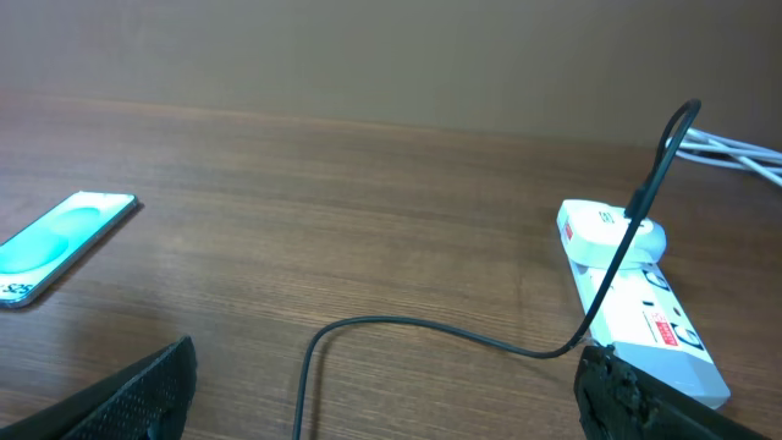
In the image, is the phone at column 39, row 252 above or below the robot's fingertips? above
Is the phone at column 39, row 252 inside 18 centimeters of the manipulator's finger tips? no
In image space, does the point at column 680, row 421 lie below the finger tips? yes
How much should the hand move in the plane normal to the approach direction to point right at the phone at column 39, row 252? left by 28.8 centimeters, down by 8.9 centimeters
